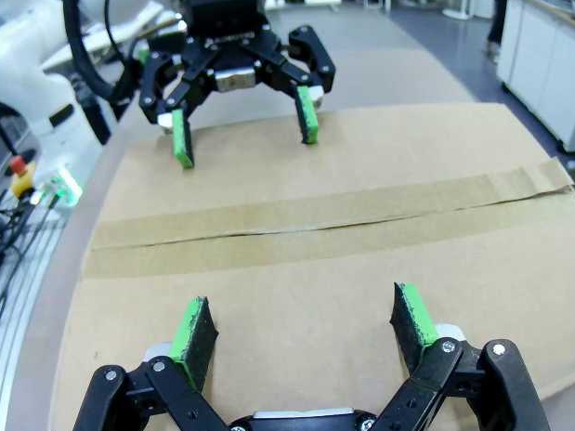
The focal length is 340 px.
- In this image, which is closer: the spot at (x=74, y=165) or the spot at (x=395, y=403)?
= spot at (x=395, y=403)
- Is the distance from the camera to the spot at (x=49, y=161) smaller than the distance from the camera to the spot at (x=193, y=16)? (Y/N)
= N
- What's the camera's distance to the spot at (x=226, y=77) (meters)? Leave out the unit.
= 0.280
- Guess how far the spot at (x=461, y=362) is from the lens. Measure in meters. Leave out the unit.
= 0.088
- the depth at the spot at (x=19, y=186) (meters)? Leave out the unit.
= 0.568
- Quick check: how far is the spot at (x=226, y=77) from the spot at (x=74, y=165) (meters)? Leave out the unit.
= 0.412
